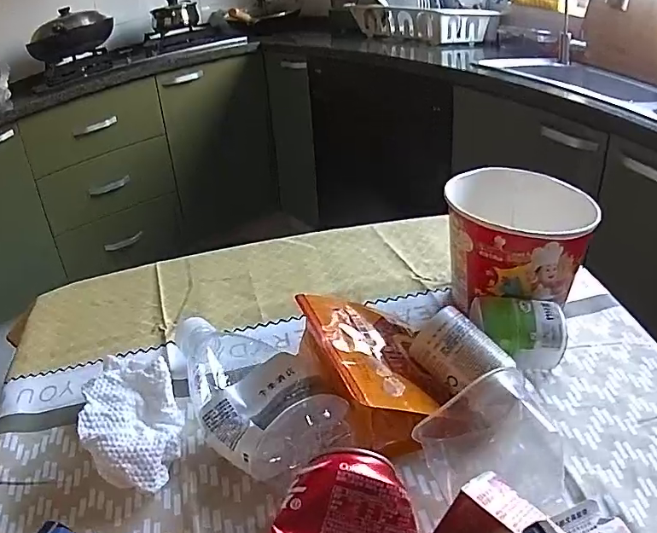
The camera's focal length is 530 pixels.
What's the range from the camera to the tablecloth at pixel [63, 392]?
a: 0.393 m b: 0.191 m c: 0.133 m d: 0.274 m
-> a: 0.393 m
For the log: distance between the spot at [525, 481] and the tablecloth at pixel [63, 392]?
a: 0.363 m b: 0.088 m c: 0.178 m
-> a: 0.363 m
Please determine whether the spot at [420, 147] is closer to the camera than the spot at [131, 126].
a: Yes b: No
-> a: Yes
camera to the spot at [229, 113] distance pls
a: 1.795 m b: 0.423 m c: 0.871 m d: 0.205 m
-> a: 1.795 m
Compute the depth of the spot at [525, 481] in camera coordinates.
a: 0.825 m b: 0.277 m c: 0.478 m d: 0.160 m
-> b: 0.277 m
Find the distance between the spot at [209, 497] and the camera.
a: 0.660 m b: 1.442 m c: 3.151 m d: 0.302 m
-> d: 0.302 m
